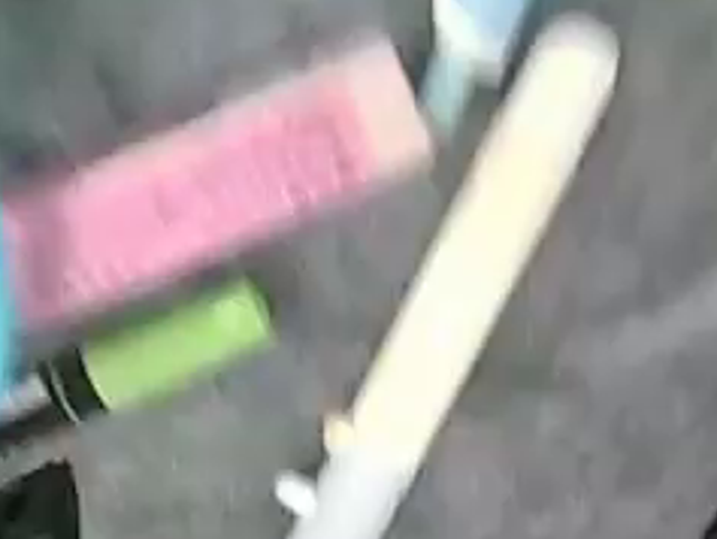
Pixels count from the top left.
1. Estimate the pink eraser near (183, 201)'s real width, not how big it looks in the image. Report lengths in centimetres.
1.8 centimetres
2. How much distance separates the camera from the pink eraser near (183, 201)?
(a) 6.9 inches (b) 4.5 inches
a
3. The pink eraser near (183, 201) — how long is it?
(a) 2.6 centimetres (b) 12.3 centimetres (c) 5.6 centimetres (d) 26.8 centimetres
c
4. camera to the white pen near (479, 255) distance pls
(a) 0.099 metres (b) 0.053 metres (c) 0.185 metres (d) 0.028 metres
c
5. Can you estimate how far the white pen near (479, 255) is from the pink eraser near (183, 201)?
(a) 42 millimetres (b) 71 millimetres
a
